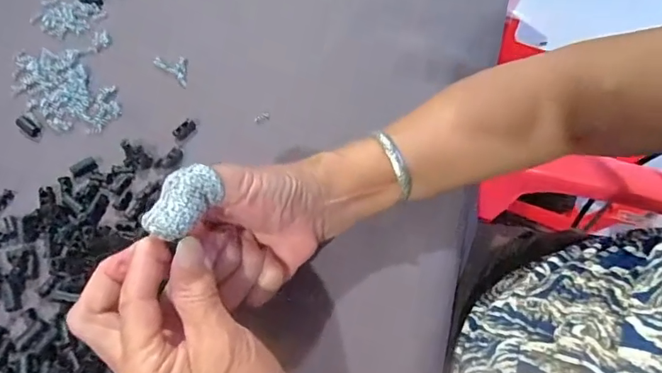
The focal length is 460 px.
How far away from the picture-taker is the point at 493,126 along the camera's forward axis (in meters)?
0.32

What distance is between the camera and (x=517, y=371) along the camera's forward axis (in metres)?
0.30

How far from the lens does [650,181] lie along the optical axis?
407mm

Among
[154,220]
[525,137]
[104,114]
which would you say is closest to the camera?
[154,220]

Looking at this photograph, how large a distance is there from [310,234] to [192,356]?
0.10 metres

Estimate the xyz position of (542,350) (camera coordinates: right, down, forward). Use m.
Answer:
(0.134, 0.104, 0.296)

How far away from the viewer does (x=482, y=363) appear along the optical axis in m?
0.34

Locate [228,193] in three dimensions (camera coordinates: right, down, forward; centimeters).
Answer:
(-5.4, 0.3, 24.3)

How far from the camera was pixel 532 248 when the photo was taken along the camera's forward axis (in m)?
0.45

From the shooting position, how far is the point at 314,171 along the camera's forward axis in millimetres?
295

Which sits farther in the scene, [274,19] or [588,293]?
[274,19]

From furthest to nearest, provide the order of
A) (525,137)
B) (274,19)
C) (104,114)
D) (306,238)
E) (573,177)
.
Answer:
(274,19)
(573,177)
(104,114)
(525,137)
(306,238)

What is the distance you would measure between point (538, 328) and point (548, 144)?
12.5 centimetres

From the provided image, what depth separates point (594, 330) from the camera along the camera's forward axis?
0.883 ft

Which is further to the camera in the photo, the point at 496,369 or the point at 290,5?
the point at 290,5

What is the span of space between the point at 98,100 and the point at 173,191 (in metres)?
0.20

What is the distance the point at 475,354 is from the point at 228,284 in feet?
0.65

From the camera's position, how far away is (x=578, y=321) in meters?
0.28

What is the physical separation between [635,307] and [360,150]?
0.596ft

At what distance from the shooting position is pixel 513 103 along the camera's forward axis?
1.028 ft

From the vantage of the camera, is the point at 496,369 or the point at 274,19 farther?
the point at 274,19

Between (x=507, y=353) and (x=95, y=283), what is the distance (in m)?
0.26

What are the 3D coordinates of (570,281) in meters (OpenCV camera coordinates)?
(0.166, 0.066, 0.323)
